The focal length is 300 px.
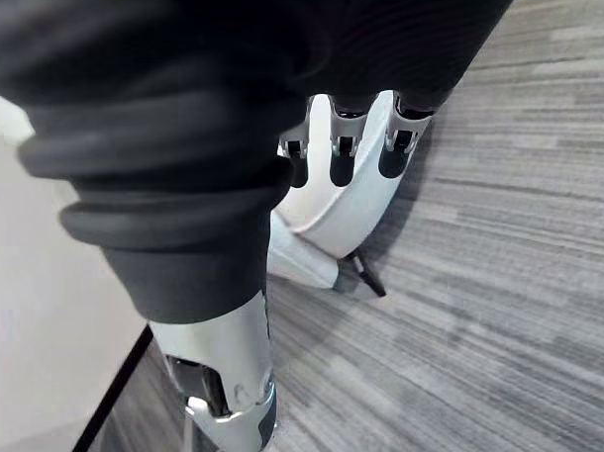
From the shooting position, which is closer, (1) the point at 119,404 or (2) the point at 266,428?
(2) the point at 266,428

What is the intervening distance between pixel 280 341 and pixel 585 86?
0.90 m

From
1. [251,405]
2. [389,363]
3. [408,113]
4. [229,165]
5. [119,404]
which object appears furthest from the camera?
[119,404]

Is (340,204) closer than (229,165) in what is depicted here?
No

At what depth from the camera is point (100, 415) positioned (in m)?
0.98

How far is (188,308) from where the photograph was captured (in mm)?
65

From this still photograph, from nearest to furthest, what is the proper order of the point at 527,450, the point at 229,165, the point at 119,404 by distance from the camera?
1. the point at 229,165
2. the point at 527,450
3. the point at 119,404

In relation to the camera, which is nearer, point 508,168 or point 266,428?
point 266,428

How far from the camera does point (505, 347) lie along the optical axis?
1.681 ft

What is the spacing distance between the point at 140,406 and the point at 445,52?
1208mm

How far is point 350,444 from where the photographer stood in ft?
1.84

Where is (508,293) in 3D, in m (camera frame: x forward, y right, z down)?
(0.550, 0.379, 0.124)

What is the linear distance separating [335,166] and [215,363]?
0.14 metres

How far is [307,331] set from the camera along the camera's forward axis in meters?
0.74

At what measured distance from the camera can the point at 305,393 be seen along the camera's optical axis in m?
0.67

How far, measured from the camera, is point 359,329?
67.0 centimetres

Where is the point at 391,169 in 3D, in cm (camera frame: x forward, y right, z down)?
(18.3, 5.4, -3.4)

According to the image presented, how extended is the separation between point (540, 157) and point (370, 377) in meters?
0.57

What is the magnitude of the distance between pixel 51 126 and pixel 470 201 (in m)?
0.75

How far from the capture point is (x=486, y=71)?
80.7cm

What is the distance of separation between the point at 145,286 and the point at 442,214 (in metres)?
0.72

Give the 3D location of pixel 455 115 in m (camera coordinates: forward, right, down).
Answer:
(0.801, 0.400, -0.287)

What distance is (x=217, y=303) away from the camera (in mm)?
65
